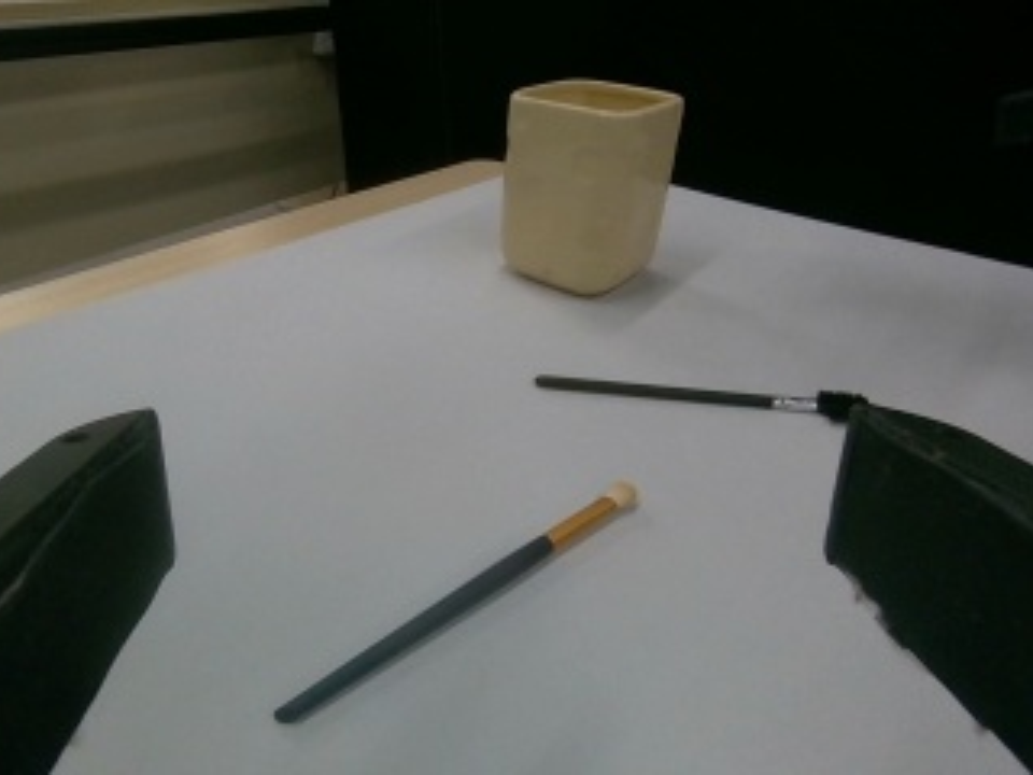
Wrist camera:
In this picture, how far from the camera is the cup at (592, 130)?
About 0.375 m.
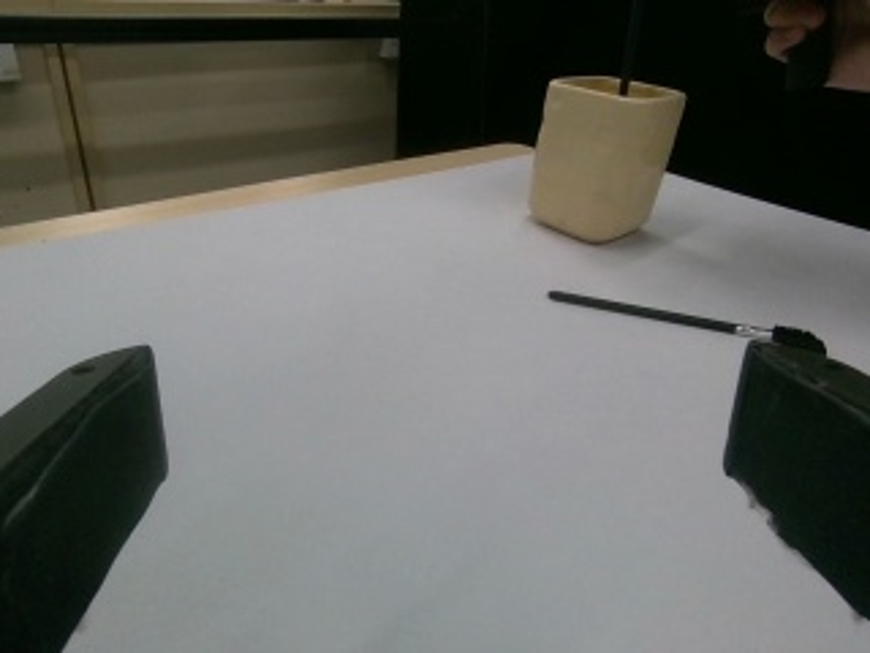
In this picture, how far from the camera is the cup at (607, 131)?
About 0.417 m.
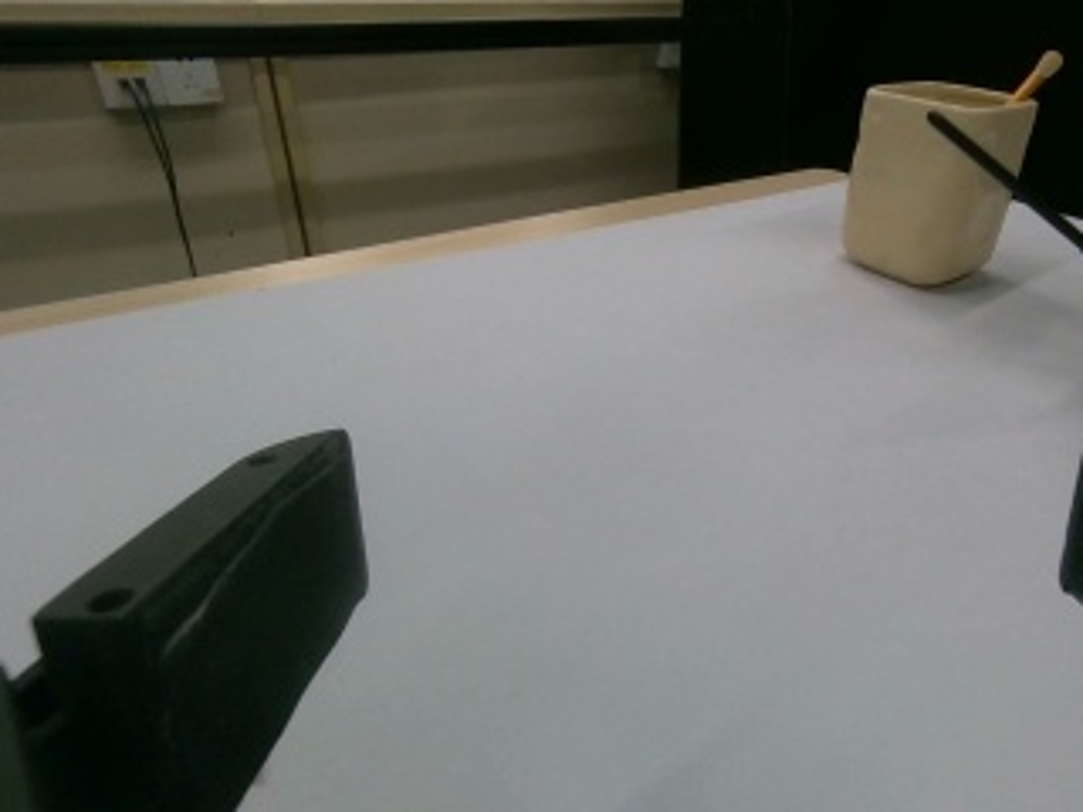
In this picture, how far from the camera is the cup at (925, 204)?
About 0.441 m.
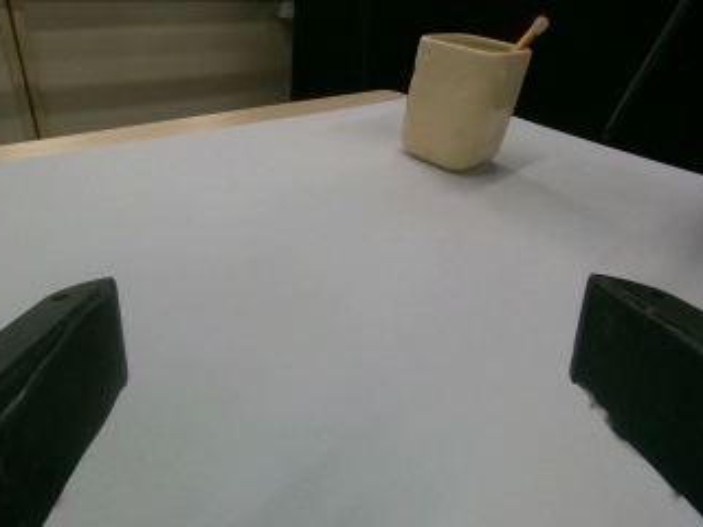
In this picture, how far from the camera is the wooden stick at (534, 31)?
About 0.420 m.
